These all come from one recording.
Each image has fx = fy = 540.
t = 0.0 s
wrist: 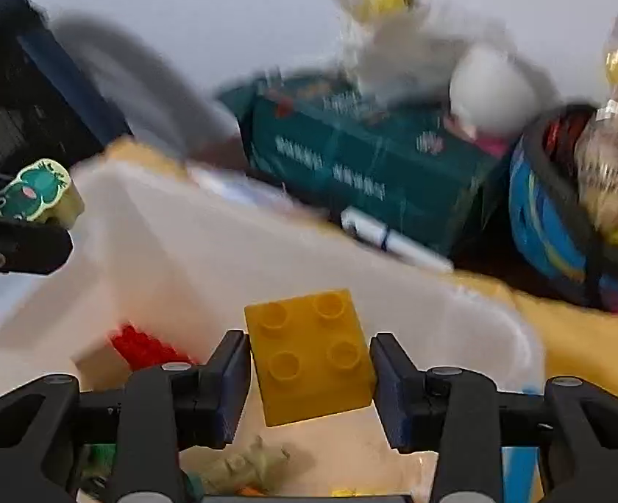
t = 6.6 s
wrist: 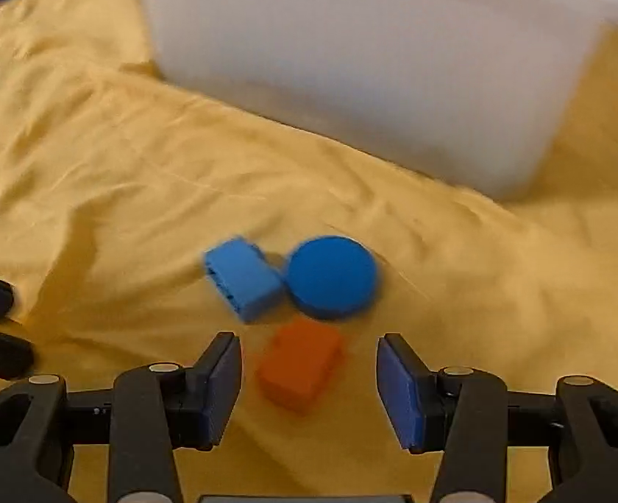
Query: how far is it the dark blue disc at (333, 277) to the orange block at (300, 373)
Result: 5 centimeters
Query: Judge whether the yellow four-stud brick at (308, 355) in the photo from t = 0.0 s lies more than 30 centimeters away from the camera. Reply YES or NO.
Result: NO
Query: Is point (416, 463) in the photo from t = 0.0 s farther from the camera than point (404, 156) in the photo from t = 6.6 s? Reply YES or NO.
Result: YES
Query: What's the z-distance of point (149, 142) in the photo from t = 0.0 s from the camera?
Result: 100 centimeters
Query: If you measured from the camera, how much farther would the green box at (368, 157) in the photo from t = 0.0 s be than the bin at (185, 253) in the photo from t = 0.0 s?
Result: 19 centimeters
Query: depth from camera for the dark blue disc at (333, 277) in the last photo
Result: 22 centimeters
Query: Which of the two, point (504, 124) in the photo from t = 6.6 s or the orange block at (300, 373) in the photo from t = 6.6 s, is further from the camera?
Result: point (504, 124) in the photo from t = 6.6 s
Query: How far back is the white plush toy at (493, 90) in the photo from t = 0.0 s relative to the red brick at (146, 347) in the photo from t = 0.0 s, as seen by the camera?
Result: 14 centimeters
